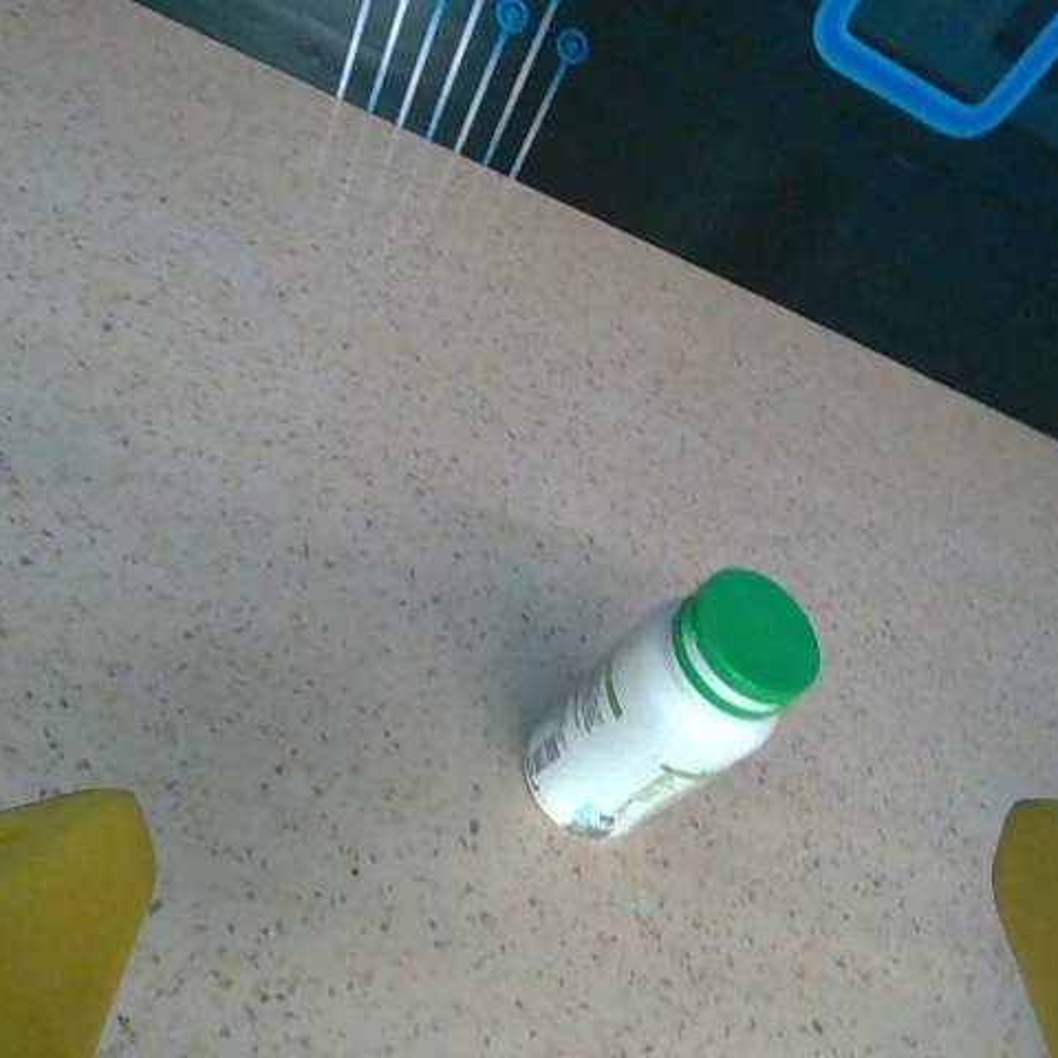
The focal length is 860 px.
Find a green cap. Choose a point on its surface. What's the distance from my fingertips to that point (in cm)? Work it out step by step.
Where the fingertips would meet: at (569, 843), depth: about 9.3 cm
Green cap: at (754, 635), depth: about 23.0 cm
Forward = object depth - fingertip depth = 23.0 - 9.3 = 13.7 cm
Right of the fingertips: about 5.2 cm
Down from the fingertips: about -0.5 cm
Straight-line distance = sqrt(forward^2 + right^2 + down^2) = sqrt(13.7^2 + 5.2^2 + (-0.5)^2) = 14.7 cm
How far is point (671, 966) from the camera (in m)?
0.279
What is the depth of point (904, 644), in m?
0.432
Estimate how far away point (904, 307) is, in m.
0.592
